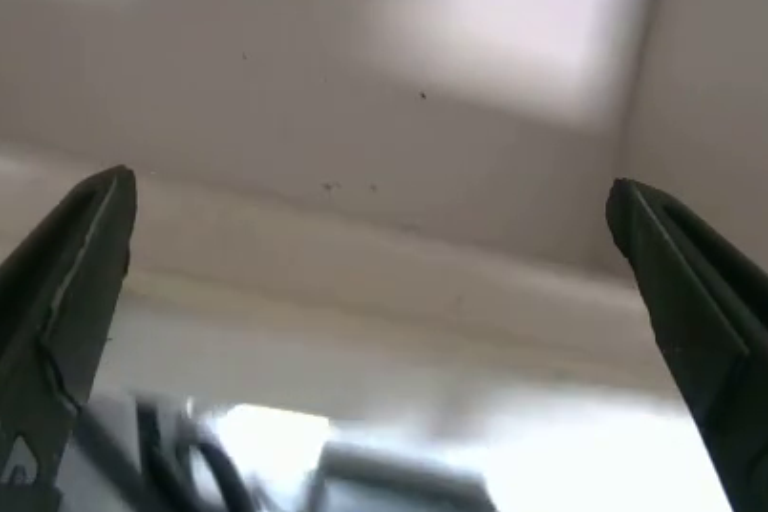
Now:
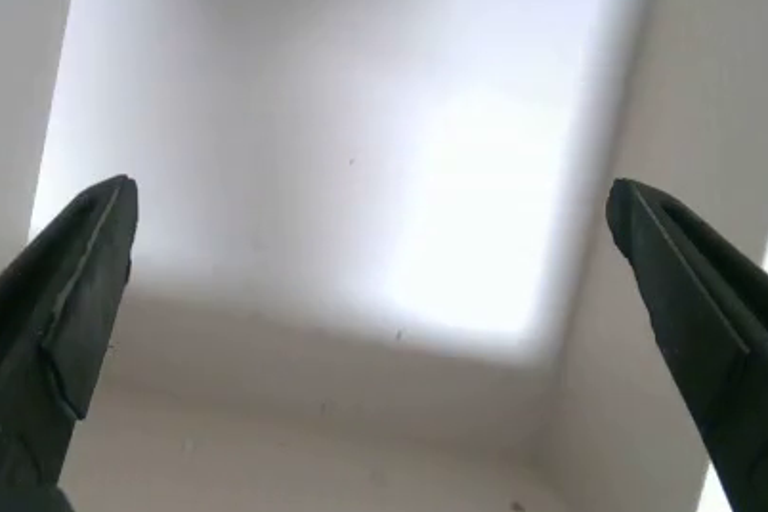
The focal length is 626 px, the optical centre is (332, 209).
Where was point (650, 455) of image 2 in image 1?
out of view
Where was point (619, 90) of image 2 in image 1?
[625, 126]
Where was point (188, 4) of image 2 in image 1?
out of view
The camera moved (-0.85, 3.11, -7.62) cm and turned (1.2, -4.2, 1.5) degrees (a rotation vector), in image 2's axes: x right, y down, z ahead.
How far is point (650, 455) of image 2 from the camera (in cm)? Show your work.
In image 1: out of view, so can't triangulate
Depth by eye: about 27.3 cm
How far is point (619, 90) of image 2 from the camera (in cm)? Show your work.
In image 1: (625, 126)
Lens distortion: small
Without the rotation = (625, 126) rotated by (-1.2, 4.2, -1.5) degrees = (680, 128)
Parallax in x = 680 - 619 = 61 px
Pixels from centre = 680 - 332 = 348 px
Depth = (focal length * move right - pixels from centre * move ahead) / parallax = (626 * (-0.85) - 348 * (-7.62)) / 61 = (-532.1 - (-2651.76)) / 61 = 2119.66 / 61 = 34.7 cm
